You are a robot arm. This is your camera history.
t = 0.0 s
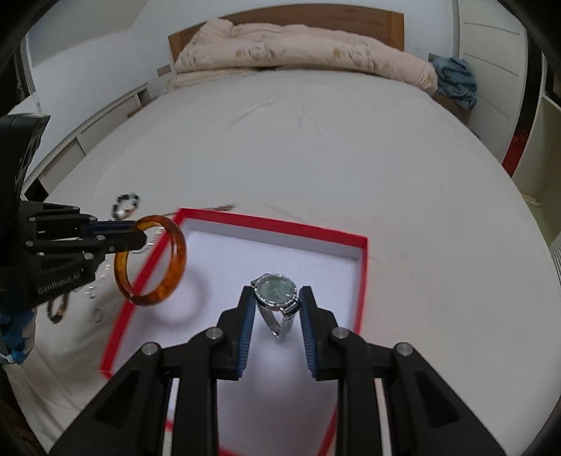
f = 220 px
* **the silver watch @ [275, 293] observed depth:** 11.3 cm.
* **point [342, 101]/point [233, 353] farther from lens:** Point [342, 101].
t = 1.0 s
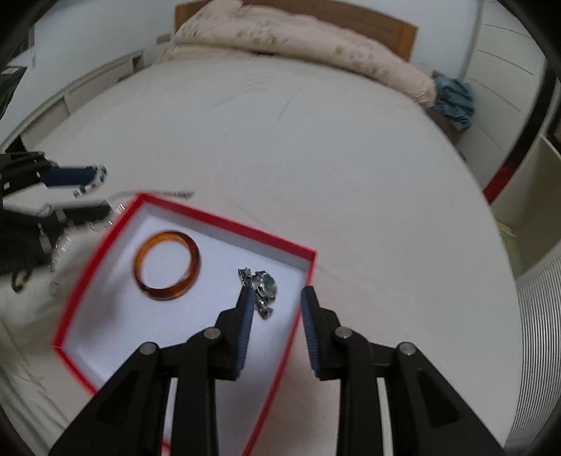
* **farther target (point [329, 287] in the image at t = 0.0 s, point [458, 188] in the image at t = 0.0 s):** Point [458, 188] in the image at t = 0.0 s.
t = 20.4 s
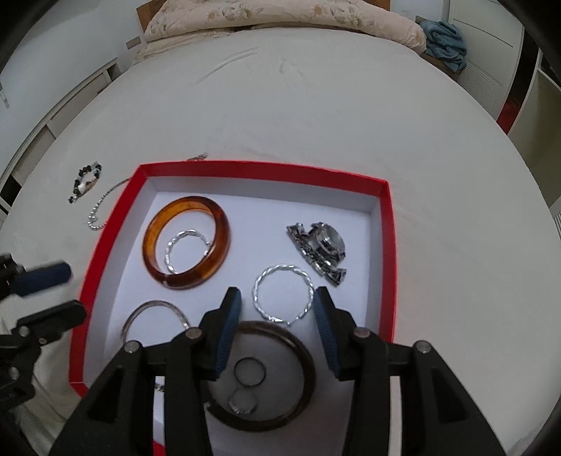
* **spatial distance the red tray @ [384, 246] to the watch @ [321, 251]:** 4.2 cm.
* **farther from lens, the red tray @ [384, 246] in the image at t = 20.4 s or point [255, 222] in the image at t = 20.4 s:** Point [255, 222] in the image at t = 20.4 s.
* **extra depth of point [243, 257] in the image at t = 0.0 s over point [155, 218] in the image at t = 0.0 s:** 6.8 cm.
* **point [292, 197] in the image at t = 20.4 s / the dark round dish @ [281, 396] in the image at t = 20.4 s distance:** 13.8 cm.
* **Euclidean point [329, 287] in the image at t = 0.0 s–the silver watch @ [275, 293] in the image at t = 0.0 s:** 9.4 cm.
